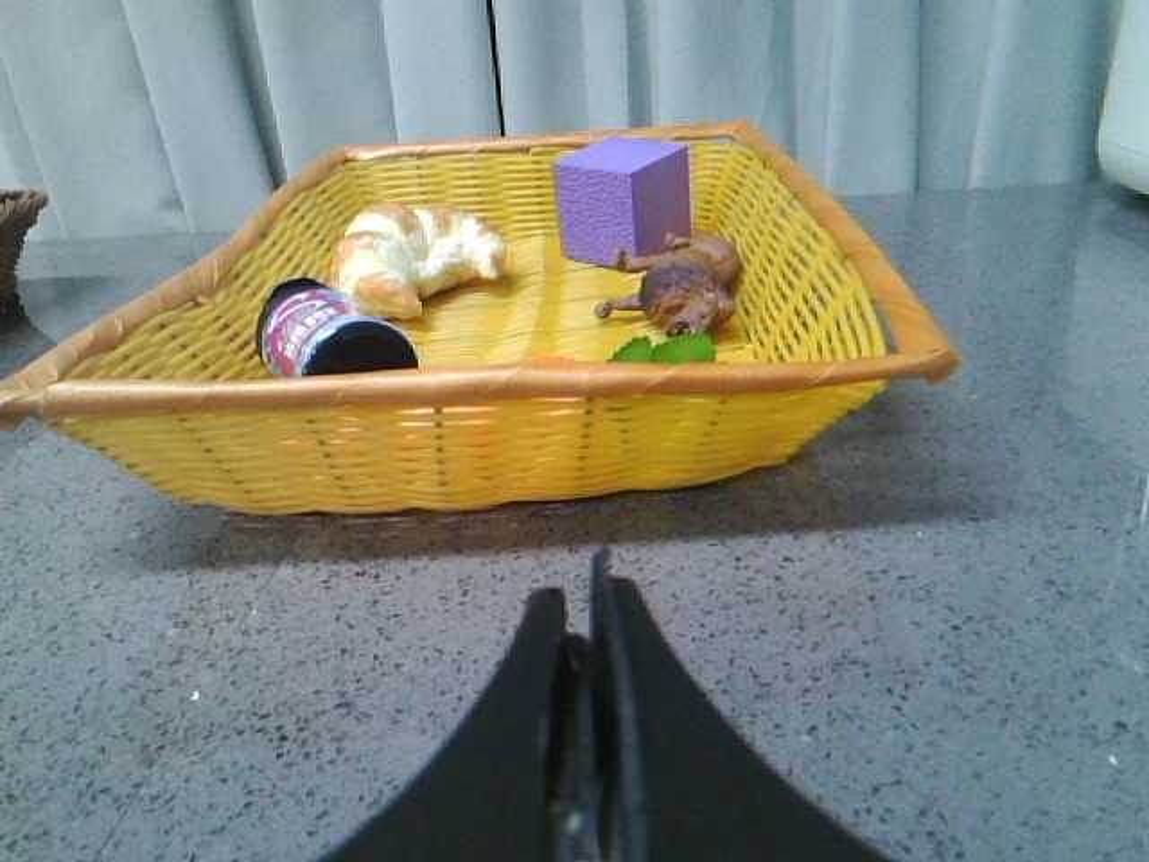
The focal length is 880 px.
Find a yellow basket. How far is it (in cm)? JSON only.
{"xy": [516, 412], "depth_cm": 26.0}
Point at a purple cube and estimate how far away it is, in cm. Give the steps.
Position in the image: (623, 187)
Opposite edges: (556, 204), (689, 196)
Size in pixels = sqrt((689 - 556)^2 + (204 - 196)^2) = 133 px
Physical size ≈ 8.1 cm
Distance = focal length * physical size / size in pixels = 880 * 8.1 / 133 = 53.6 cm
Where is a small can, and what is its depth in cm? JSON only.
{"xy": [313, 331], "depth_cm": 34.6}
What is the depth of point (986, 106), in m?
0.694
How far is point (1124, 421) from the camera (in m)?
0.344
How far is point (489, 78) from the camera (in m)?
0.705
